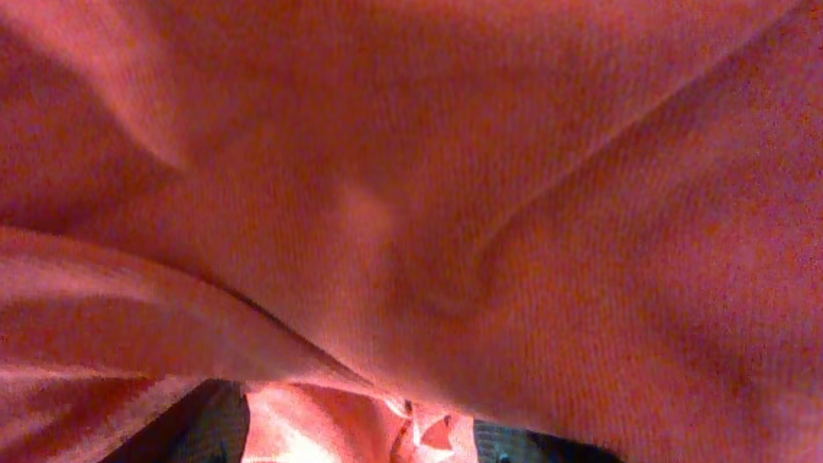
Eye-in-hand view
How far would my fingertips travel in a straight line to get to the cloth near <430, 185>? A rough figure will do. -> 5 cm
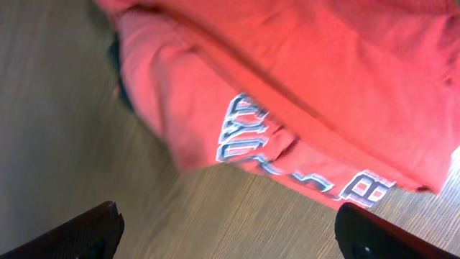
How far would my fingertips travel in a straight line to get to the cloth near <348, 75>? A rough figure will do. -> 19 cm
